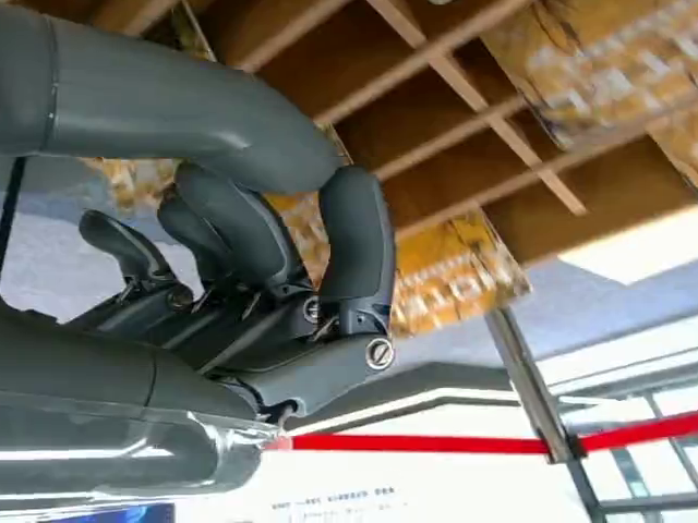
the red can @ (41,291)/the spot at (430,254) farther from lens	Not visible
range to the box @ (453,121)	0.169 metres
